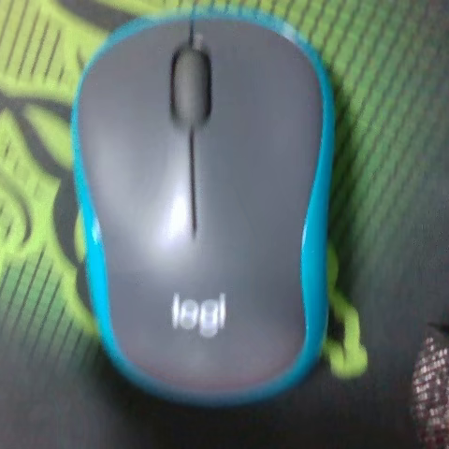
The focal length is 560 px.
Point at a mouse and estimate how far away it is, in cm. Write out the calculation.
Location: (203, 108)
Edge pixels: (79, 207), (327, 207)
Size in the image = 327 − 79 = 248 px
Physical size ≈ 5.6 cm
Depth = focal length × physical size ÷ size in the image = 560 × 5.6 ÷ 248 = 12.6 cm
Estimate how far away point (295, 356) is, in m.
0.124
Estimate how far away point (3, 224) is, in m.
0.158
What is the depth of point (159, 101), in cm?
12.3
